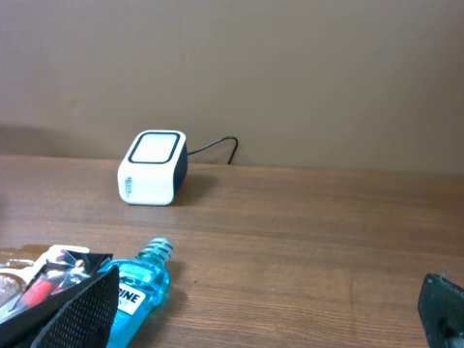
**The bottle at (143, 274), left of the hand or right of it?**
Confirmed: left.

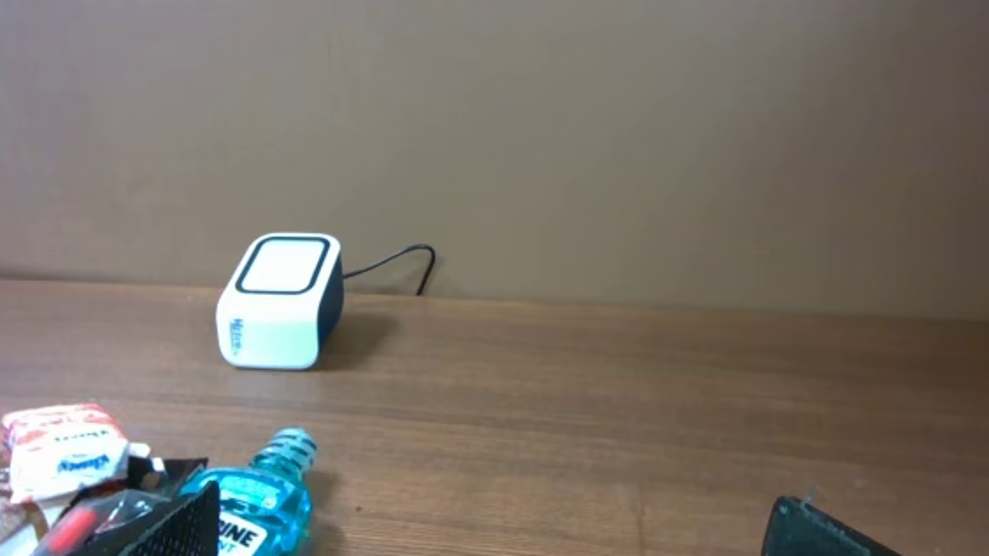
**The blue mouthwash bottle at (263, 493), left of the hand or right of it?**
Confirmed: left.

